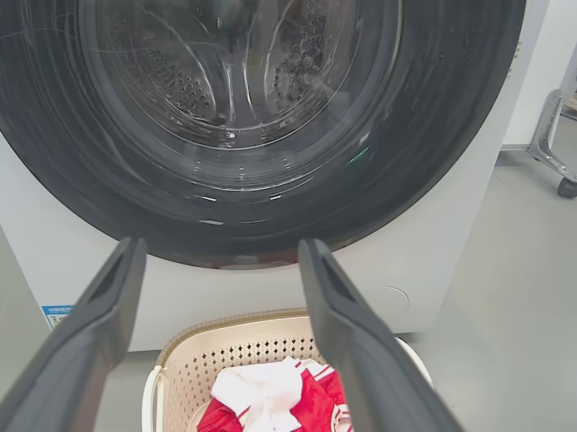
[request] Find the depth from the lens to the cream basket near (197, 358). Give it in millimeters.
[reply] 473
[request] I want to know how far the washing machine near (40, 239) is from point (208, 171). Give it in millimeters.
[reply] 211
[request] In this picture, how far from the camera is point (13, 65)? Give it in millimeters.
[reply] 270
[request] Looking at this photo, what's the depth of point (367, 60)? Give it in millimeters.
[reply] 376
